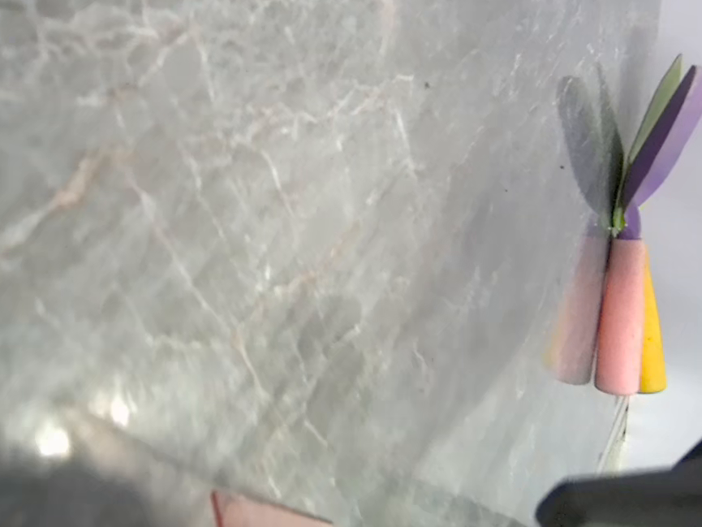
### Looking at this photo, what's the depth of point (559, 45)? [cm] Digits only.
25.9

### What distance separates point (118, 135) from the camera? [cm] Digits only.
7.6

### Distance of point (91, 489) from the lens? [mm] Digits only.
78

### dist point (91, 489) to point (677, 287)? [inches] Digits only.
21.9

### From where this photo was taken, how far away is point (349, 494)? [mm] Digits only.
153

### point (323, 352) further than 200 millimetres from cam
no

